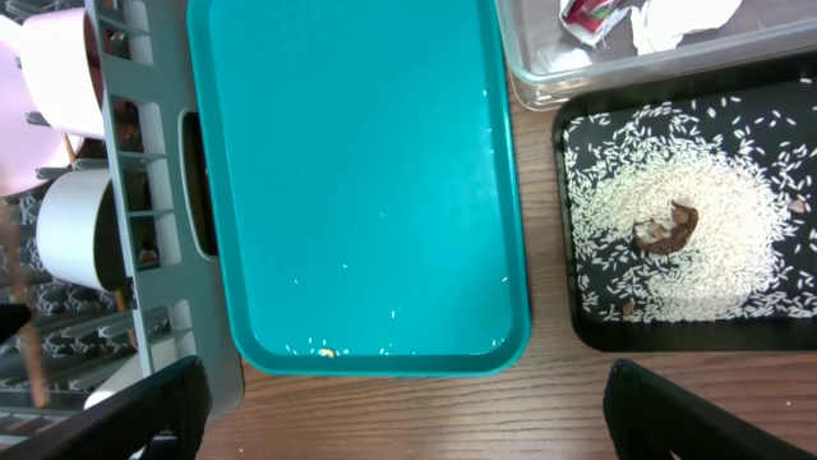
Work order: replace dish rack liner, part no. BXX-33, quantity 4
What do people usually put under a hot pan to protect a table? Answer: A trivet
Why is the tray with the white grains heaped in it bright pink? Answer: It's black, not pink.
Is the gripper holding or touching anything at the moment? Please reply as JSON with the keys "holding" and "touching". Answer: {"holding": null, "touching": null}
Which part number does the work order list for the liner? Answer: The work order lists part number BXX-33.
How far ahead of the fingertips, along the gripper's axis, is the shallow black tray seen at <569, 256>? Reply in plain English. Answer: Looks like 22.4 cm.
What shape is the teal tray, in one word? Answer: Rectangular
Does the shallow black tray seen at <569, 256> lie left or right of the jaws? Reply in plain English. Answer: Right, that's it.
